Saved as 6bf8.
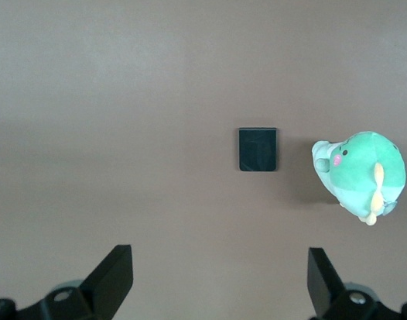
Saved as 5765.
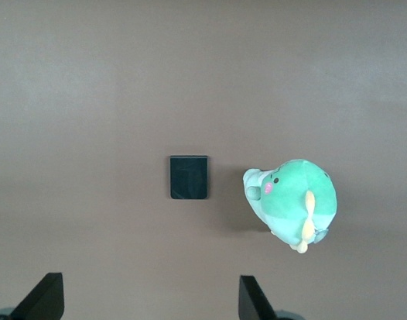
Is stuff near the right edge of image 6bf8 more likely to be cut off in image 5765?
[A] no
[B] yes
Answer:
A
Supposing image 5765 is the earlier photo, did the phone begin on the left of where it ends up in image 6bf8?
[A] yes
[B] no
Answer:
A
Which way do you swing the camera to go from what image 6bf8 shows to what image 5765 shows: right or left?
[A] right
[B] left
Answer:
A
